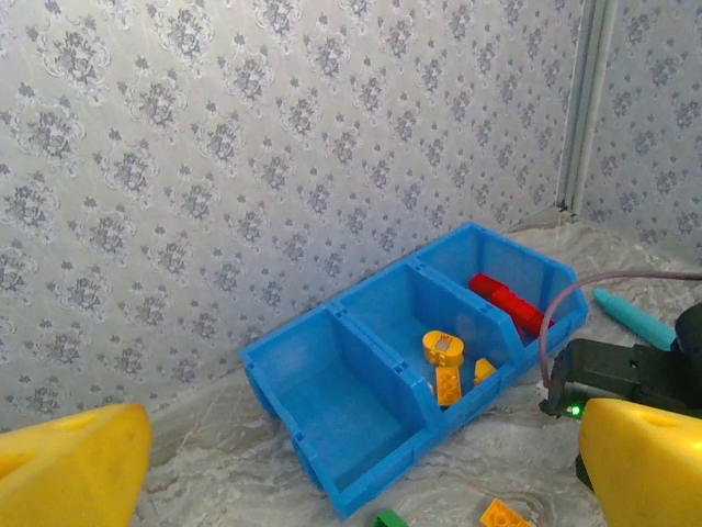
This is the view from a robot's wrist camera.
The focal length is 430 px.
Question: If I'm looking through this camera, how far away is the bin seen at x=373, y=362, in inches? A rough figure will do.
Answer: I'd estimate 23 inches.

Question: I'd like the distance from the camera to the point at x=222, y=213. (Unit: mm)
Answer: Somewhere near 605 millimeters.

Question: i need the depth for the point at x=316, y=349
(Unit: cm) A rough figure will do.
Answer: Around 66 centimeters.

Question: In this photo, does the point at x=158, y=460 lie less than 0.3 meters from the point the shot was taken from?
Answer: no

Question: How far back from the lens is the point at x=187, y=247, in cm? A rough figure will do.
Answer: Depth: 60 centimeters.

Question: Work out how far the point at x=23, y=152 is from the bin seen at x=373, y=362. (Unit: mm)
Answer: Somewhere around 472 millimeters.

